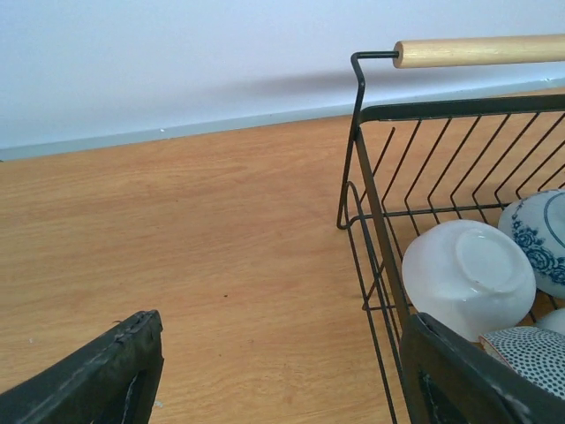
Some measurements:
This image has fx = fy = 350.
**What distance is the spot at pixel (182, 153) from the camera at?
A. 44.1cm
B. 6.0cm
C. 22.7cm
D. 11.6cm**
A

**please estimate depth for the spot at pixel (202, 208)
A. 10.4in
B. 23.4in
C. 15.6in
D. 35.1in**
C

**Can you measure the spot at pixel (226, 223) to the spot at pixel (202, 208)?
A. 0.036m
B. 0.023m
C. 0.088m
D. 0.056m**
A

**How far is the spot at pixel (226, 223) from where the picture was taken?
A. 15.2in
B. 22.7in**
A

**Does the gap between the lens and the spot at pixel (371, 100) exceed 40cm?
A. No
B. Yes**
B

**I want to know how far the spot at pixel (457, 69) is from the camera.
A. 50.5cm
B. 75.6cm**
A

